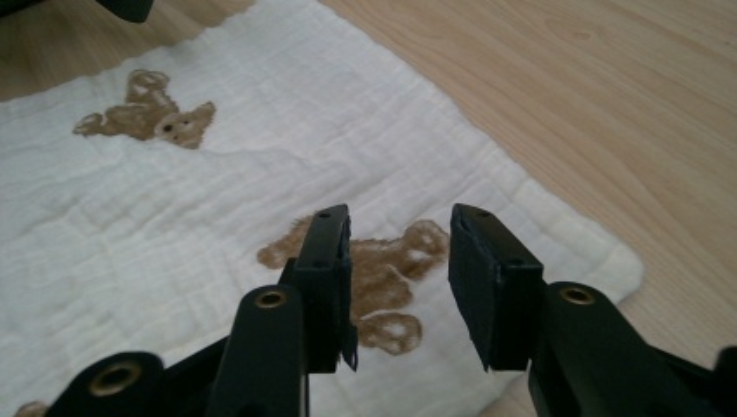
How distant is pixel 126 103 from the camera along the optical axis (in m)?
0.23

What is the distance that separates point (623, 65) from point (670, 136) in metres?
0.05

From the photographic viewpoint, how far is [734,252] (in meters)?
0.16

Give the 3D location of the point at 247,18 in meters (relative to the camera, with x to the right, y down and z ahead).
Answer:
(-0.083, -0.134, 0.262)

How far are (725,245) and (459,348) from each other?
0.12 meters

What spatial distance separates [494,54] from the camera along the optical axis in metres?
0.23

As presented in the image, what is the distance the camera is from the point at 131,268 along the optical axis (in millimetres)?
173

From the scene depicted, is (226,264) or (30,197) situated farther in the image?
(30,197)

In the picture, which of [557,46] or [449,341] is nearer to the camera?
[449,341]

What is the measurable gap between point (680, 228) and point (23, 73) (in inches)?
15.31

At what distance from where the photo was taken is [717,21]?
226mm

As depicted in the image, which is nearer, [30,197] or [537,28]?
[30,197]

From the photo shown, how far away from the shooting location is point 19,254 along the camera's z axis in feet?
0.59

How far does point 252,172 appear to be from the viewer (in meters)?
0.20

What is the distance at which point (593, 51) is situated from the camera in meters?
0.22

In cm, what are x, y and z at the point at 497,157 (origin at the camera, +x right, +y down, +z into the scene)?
(6.6, -2.6, 18.9)

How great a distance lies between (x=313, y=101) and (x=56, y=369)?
172 mm

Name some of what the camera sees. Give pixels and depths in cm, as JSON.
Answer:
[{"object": "cloth", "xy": [174, 216], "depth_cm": 18.5}]
